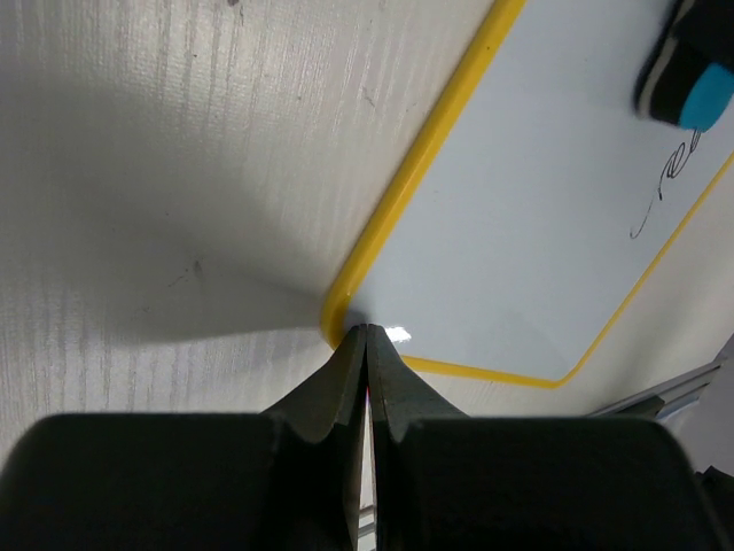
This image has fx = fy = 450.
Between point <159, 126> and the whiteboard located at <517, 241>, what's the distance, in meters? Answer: 0.135 m
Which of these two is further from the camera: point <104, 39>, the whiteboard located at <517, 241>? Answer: the whiteboard located at <517, 241>
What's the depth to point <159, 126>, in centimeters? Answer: 9.1 cm
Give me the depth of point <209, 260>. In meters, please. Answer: 0.112 m
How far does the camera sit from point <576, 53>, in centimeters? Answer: 14.4 cm
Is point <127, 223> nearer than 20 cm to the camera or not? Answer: yes
